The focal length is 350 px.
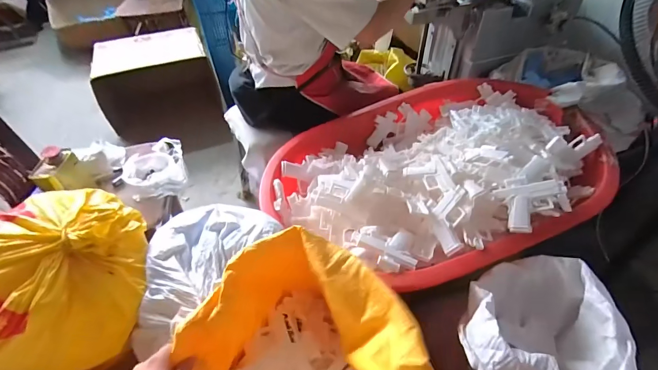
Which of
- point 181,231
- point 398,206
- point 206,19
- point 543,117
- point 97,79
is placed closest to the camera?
point 181,231

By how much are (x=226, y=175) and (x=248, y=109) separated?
2.277 feet

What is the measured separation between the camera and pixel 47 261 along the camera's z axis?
0.609 meters

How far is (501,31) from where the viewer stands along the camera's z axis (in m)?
1.217

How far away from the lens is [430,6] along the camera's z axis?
1.111 meters

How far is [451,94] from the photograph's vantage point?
118.6 centimetres

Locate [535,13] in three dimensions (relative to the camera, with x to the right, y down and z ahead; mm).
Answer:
(732, -608, 1228)

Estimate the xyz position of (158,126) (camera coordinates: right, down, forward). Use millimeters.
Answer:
(-1029, -356, 2089)

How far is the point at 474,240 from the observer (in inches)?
28.93

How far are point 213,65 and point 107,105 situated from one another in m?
0.635

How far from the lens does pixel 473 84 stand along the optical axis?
117.1 centimetres

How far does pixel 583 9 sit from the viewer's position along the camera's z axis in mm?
1508

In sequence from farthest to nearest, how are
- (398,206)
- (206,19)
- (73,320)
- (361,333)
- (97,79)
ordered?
1. (206,19)
2. (97,79)
3. (398,206)
4. (73,320)
5. (361,333)

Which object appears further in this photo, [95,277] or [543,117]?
[543,117]

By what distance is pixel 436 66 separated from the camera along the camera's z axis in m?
1.404

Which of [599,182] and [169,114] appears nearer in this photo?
[599,182]

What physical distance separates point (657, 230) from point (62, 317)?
4.794 feet

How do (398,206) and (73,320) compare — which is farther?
(398,206)

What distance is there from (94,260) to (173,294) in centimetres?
15.6

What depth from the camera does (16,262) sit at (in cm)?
59.8

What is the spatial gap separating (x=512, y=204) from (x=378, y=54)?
121.7 cm

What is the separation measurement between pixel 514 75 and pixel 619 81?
311 mm

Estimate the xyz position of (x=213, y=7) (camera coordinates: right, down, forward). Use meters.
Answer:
(-0.668, -1.032, 2.005)
